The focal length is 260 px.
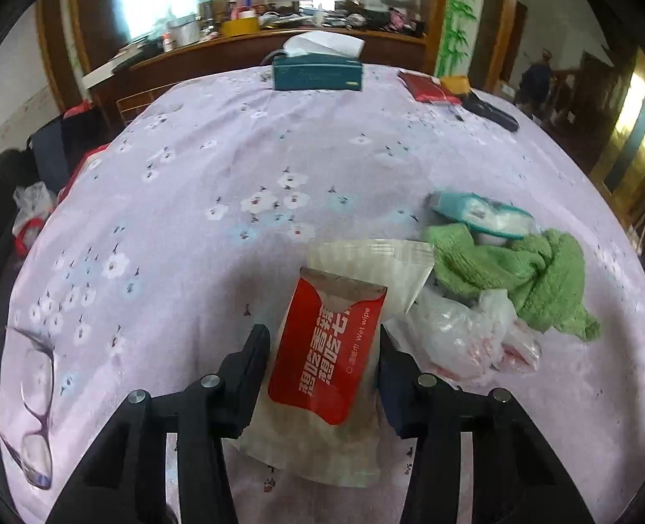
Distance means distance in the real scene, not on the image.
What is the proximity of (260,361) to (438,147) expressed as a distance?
291 millimetres

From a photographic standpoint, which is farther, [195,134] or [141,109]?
[141,109]

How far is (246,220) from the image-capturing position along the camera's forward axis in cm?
18.7

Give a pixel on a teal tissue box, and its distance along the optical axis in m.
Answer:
(317, 71), 0.329 m

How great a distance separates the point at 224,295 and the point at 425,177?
0.202 meters

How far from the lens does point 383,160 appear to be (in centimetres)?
23.6

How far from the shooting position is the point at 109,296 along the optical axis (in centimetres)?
14.5

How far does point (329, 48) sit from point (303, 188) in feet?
1.037

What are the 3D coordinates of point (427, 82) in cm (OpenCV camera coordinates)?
(20.7, -35.2, 38.6)

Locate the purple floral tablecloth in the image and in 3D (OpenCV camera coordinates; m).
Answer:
(237, 174), at (-0.078, -0.081, 0.220)

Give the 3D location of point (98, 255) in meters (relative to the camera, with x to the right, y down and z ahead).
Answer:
(-0.199, -0.006, 0.165)

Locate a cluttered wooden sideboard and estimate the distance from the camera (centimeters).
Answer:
(236, 49), 51.0 centimeters

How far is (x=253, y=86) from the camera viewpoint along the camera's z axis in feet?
1.226

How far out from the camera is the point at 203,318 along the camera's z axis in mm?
143

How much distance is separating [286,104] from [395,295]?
32.6 cm

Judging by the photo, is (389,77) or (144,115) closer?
(144,115)

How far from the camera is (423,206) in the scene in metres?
0.201

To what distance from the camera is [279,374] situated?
92 mm

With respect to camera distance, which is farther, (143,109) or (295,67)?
(143,109)

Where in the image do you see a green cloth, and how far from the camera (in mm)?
[510,271], 114 mm

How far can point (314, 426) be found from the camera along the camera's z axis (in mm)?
86

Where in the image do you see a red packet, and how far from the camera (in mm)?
[426, 86], 374 mm

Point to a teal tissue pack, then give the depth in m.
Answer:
(481, 212), 0.128 m
